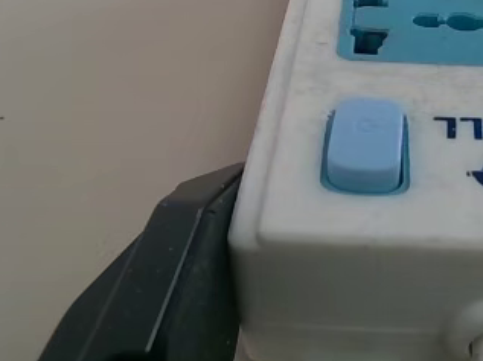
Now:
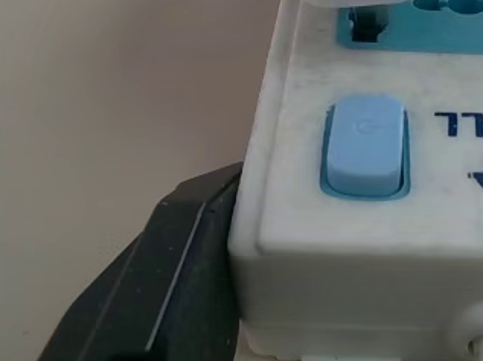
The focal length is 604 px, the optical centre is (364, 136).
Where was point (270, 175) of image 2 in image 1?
moved
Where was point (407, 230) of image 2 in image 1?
moved
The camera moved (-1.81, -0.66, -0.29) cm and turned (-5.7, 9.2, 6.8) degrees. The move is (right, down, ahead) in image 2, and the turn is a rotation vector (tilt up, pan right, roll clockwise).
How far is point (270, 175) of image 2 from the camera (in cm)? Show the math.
Match in image 1: it moved, so can't triangulate
Depth ~ 8.8 cm
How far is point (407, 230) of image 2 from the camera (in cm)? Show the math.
Match in image 1: it moved, so can't triangulate
Depth ~ 8.2 cm
